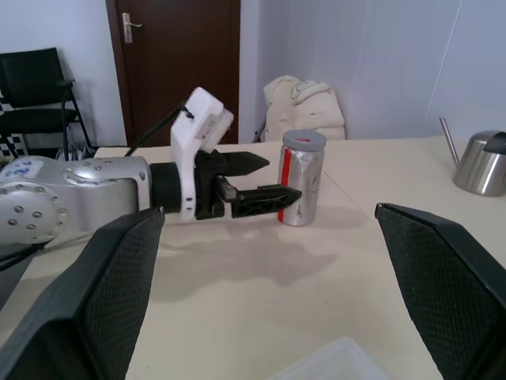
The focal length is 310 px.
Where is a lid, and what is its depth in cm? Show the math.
Pixel: (304, 140)
Opposite edges: (283, 138), (326, 142)
Size in pixels = sqrt((326 - 283)**2 + (142 - 138)**2) = 43 px
True size ~ 4.9 cm
Depth = focal length * true size / size in pixels = 310 * 4.9 / 43 = 35.3 cm
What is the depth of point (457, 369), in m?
0.065
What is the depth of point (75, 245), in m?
0.354
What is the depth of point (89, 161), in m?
0.260
